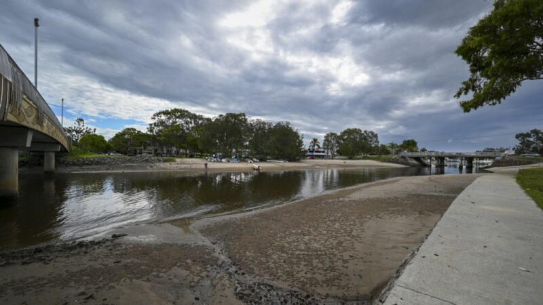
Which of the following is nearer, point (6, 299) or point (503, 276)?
point (503, 276)

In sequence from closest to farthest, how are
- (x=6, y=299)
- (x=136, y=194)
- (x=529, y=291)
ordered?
1. (x=529, y=291)
2. (x=6, y=299)
3. (x=136, y=194)

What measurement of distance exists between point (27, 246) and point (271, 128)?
71915 mm

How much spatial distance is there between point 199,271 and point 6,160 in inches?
870

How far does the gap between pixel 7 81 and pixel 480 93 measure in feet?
73.9

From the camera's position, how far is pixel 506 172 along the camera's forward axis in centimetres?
3372

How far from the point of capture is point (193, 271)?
564cm

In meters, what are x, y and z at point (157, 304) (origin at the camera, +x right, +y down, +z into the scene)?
(-2.08, 2.79, 4.21)

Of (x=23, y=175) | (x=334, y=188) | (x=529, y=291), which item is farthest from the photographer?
(x=23, y=175)

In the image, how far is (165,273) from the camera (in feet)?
17.9

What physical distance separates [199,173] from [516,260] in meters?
38.2

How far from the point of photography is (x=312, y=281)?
16.6ft

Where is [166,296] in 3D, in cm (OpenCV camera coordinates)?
(-205, 282, 450)

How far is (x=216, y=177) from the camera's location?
108ft

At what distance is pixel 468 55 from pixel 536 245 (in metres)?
12.5

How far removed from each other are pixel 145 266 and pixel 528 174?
112ft

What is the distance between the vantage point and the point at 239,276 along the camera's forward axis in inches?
213

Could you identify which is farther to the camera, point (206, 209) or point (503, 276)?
point (206, 209)

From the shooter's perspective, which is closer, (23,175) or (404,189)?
(404,189)

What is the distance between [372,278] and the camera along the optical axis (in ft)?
16.9

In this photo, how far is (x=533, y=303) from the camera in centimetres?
286

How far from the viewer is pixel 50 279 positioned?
5.13 m

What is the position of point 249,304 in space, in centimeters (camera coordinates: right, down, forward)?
(-41, 282, 426)
